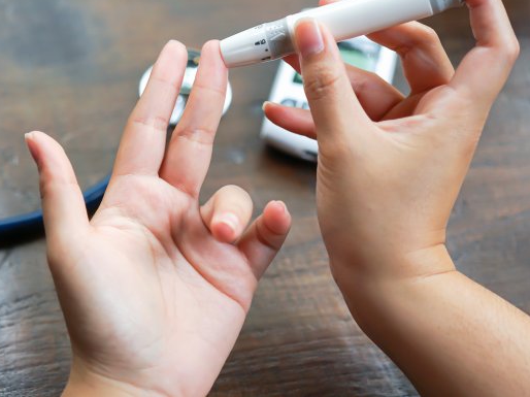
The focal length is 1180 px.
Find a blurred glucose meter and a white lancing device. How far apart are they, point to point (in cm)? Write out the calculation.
Blurred glucose meter: pixel (295, 85), depth ≈ 57.0 cm
White lancing device: pixel (348, 17), depth ≈ 46.9 cm
Difference in the image plane ≈ 2.2 cm
Depth difference = 57.0 − 46.9 = 10.1 cm
Distance = √(difference in the image plane² + depth difference²) = √(2.2² + 10.1²) = 10.3 cm
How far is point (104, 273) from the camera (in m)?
0.443
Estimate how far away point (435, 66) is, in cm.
50.4
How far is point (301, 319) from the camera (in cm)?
51.7
